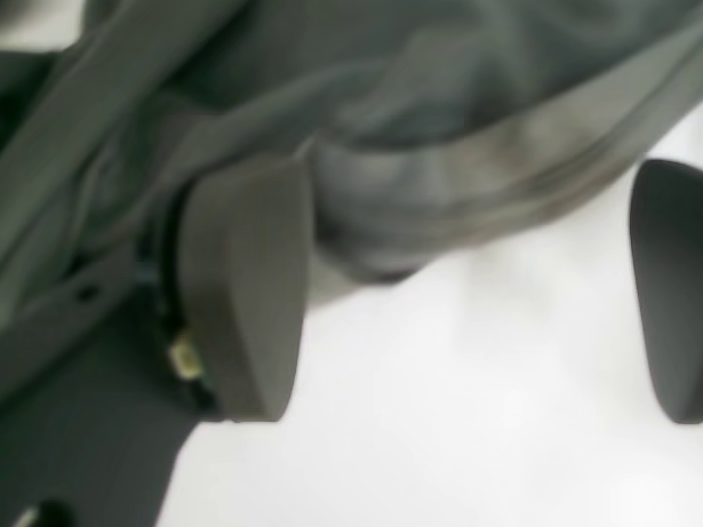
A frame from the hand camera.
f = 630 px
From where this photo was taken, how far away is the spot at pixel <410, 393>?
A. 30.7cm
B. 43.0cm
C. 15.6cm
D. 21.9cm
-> D
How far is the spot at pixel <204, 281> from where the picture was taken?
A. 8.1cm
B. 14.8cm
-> A
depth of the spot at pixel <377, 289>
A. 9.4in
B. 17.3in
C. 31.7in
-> A
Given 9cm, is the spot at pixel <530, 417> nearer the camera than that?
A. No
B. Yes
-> A
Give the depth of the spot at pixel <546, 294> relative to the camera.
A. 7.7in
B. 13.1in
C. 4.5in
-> A
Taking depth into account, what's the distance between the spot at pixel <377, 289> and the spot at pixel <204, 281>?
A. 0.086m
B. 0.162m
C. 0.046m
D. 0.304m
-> B
